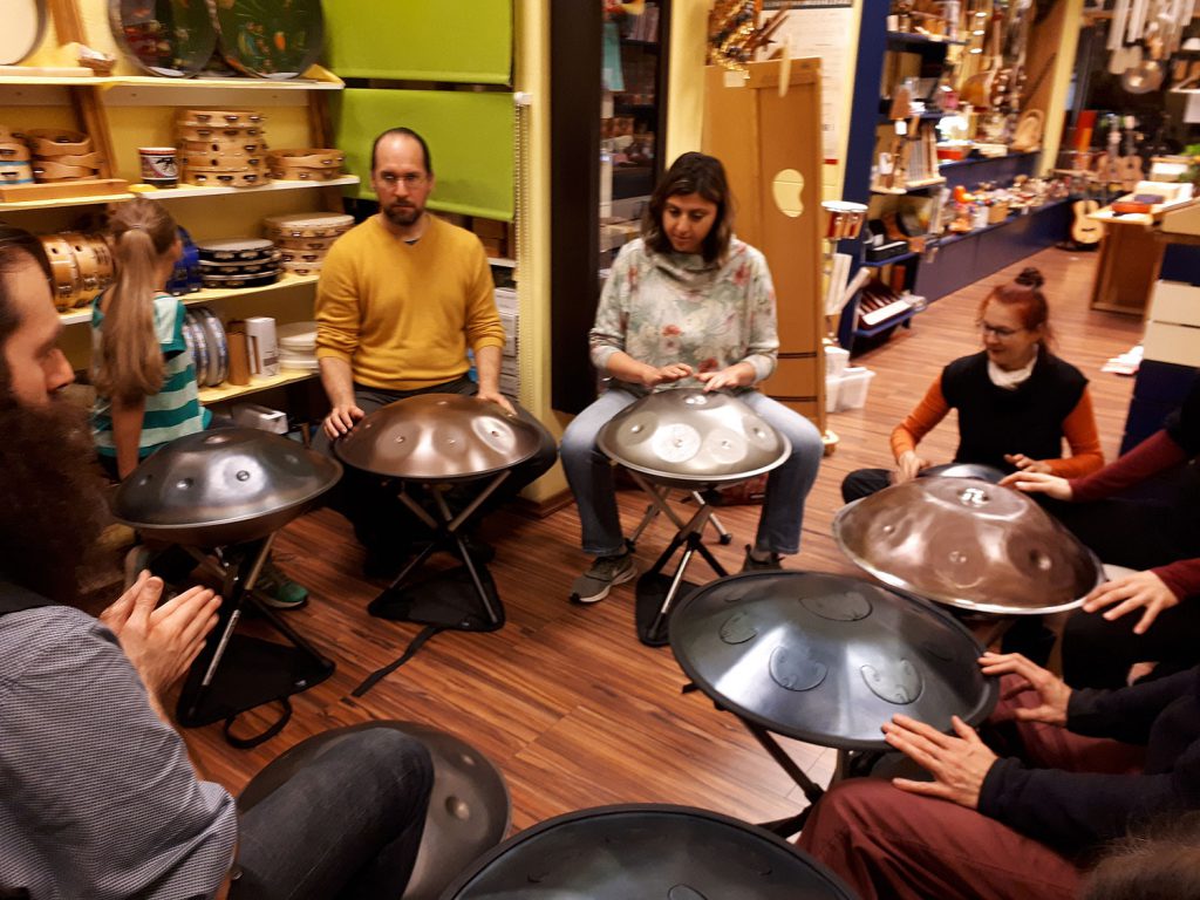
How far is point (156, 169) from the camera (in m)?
2.811
